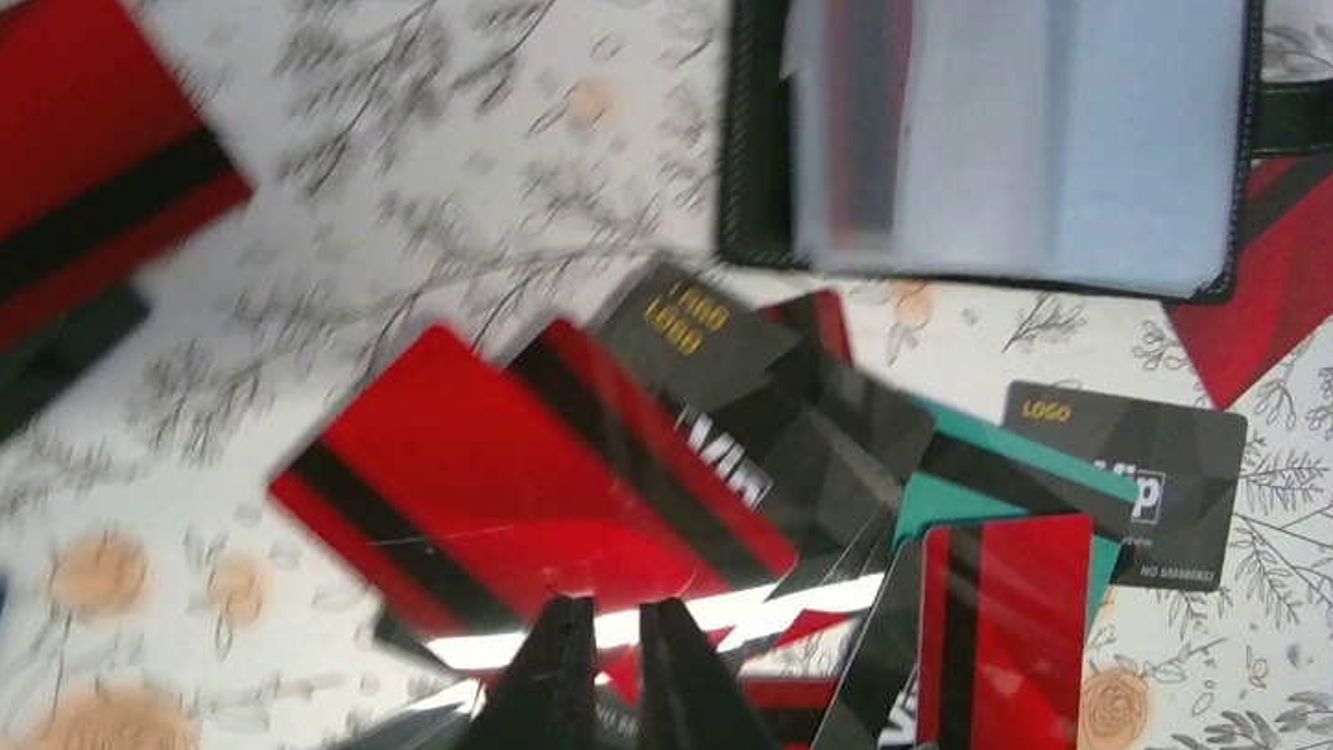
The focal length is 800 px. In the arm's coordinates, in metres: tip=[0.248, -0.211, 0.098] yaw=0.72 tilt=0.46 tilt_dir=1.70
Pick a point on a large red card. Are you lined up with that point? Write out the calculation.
Large red card: at (473, 505)
Where the gripper would land: (517, 482)
Offset right in the picture ≈ -0.010 m
Offset up in the picture ≈ -0.004 m
Picture right, in the arm's axes = (cos(yaw), sin(yaw)) = (cos(0.72), sin(0.72)) = (0.752, 0.659)
Picture up, in the arm's axes = (-sin(yaw), cos(yaw)) = (-0.659, 0.752)
Move = offset right × picture right + offset up × picture up = -0.010 × (0.752, 0.659) + (-0.004) × (-0.659, 0.752) = (-0.005, -0.010) m
Goal = tip + move = (0.248, -0.211) + (-0.005, -0.010) = (0.243, -0.221) m
Length of the move = √((-0.005)² + (-0.010)²) = 0.011 m
Lined up (within 0.02 m)? 0.011 < 0.02, so yes
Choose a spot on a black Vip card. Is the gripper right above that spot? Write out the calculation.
Black Vip card: at (1169, 446)
Where the gripper would land: (517, 482)
Offset right in the picture ≈ 0.189 m
Offset up in the picture ≈ -0.004 m
Picture right, in the arm's axes = (cos(yaw), sin(yaw)) = (cos(0.72), sin(0.72)) = (0.752, 0.659)
Picture up, in the arm's axes = (-sin(yaw), cos(yaw)) = (-0.659, 0.752)
Move = offset right × picture right + offset up × picture up = 0.189 × (0.752, 0.659) + (-0.004) × (-0.659, 0.752) = (0.145, 0.122) m
Goal = tip + move = (0.248, -0.211) + (0.145, 0.122) = (0.393, -0.089) m
Length of the move = √(0.145² + 0.122²) = 0.189 m
Lined up (within 0.02 m)? 0.189 ≥ 0.02, so no
